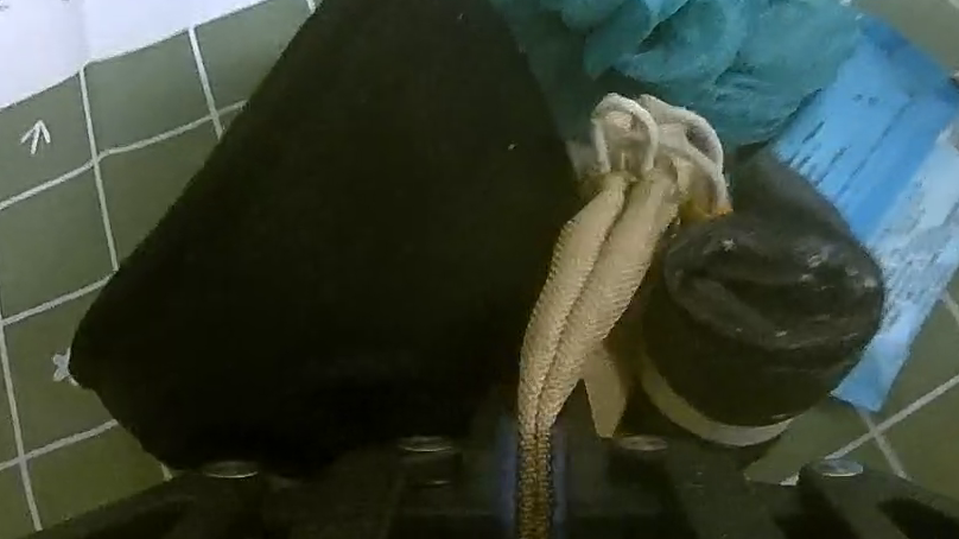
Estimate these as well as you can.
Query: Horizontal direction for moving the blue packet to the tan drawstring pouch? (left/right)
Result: left
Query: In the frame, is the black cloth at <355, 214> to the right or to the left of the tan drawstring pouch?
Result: left
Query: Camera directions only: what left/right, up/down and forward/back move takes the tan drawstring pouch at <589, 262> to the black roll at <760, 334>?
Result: right: 1.3 inches, down: 0.6 inches, forward: 0.4 inches
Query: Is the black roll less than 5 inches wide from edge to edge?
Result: yep
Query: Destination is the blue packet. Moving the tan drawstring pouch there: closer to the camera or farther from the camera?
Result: farther
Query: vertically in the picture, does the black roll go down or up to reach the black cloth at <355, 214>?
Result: up
